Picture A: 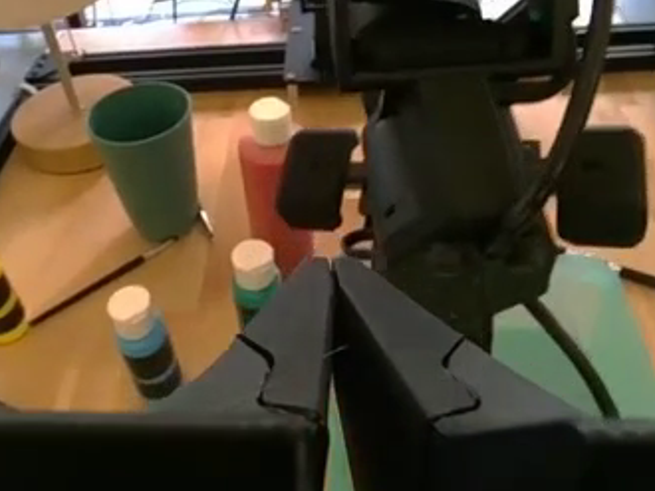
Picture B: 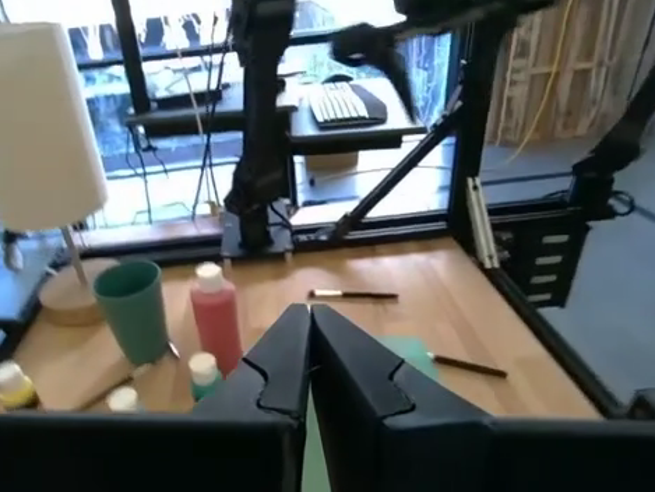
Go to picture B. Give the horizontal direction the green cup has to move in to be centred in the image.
right
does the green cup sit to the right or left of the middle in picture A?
left
